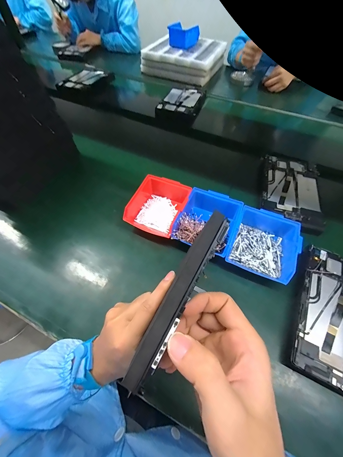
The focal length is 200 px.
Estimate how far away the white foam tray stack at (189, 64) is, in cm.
98.0
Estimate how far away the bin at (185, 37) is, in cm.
93.2
